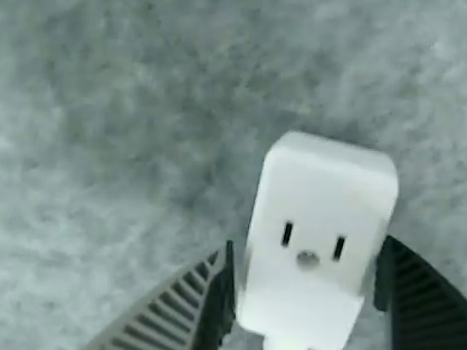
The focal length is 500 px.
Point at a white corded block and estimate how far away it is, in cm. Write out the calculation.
Location: (327, 194)
Edges: (249, 237), (373, 268)
Apparent size = √((373 - 249)² + (268 - 237)²) = 128 px
Real size ≈ 2.9 cm
Distance = focal length · real size / apparent size = 500 · 2.9 / 128 = 11.3 cm
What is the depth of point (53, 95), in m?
0.122
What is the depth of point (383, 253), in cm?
11.4
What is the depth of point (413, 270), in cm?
10.9
